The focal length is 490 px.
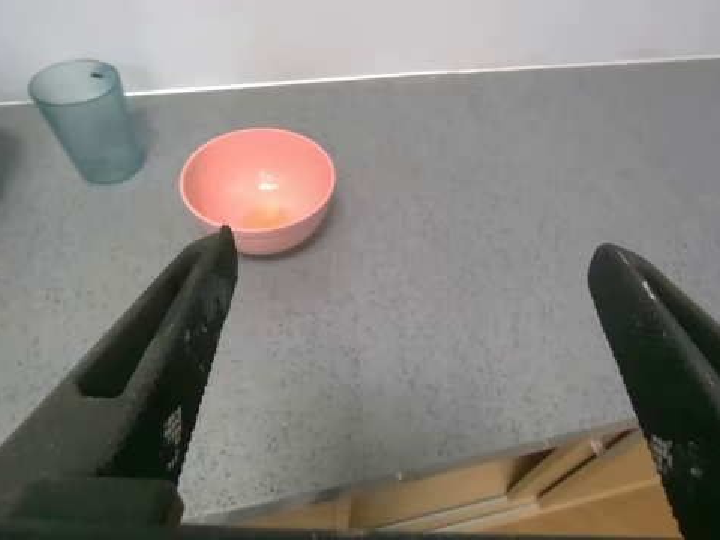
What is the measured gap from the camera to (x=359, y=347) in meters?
0.443

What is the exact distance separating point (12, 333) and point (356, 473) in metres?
0.331

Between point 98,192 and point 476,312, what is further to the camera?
point 98,192

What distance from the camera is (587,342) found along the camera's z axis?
1.491 ft

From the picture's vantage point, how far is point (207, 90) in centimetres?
68.7

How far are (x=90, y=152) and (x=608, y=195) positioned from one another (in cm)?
59.2

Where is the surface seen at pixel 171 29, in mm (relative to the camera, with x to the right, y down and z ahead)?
(-238, -305, 622)

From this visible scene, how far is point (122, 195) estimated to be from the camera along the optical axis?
0.553 meters

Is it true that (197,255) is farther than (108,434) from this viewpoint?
Yes

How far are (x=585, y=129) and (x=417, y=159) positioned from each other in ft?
0.833

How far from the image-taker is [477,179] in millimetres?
593

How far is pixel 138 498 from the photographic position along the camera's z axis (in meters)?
0.062

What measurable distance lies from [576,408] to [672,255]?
0.239 m

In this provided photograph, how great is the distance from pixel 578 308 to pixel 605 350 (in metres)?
0.049

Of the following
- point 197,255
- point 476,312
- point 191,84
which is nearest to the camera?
point 197,255

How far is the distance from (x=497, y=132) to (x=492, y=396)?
15.15 inches

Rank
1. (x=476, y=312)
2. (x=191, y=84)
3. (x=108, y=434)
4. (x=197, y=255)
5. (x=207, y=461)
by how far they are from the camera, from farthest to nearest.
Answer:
1. (x=191, y=84)
2. (x=476, y=312)
3. (x=207, y=461)
4. (x=197, y=255)
5. (x=108, y=434)

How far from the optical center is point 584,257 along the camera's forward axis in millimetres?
521

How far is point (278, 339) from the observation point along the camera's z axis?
1.462ft

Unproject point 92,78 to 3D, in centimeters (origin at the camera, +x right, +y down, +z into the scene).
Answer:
(-30.3, -21.7, 55.8)

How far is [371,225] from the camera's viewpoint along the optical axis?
538 millimetres

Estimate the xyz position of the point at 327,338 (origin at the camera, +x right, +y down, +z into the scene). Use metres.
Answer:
(-0.029, 0.063, 0.448)

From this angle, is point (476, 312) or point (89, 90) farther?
point (89, 90)
